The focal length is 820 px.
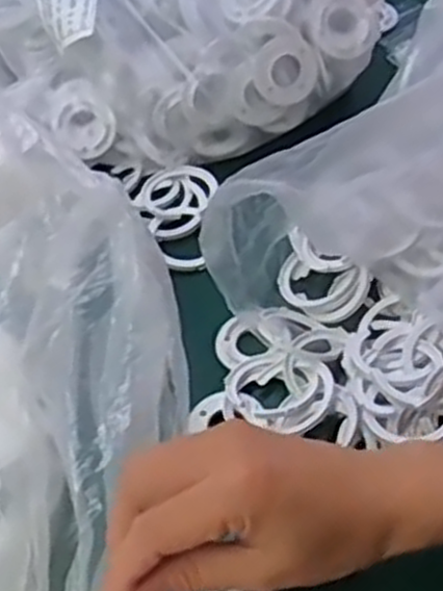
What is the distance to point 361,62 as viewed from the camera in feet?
1.885

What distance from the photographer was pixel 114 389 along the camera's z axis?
40.3 centimetres

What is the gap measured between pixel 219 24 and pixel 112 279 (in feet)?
0.697

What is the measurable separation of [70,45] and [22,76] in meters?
0.053

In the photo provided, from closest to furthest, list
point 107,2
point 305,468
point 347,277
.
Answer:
point 305,468, point 347,277, point 107,2

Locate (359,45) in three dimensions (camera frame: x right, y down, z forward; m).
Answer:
(0.095, -0.171, 0.555)

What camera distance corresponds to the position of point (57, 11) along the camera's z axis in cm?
57.8

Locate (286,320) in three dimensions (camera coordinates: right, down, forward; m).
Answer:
(0.040, 0.015, 0.498)

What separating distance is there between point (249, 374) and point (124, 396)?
96 millimetres

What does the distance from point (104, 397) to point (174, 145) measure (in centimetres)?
24.9

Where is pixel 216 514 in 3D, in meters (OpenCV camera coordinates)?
(-0.001, 0.084, 0.315)

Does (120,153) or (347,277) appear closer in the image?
(347,277)

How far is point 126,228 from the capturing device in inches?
18.16

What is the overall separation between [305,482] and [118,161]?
0.328 metres

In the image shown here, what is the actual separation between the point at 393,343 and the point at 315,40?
0.731 feet

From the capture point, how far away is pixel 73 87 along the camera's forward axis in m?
0.589

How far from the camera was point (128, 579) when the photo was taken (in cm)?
33.1

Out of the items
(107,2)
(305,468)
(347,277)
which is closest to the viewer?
(305,468)

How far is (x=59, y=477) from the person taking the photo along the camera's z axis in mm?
394

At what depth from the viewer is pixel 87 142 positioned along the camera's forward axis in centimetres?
58.9

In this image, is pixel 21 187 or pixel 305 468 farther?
pixel 21 187

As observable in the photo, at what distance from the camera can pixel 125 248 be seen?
0.455 meters
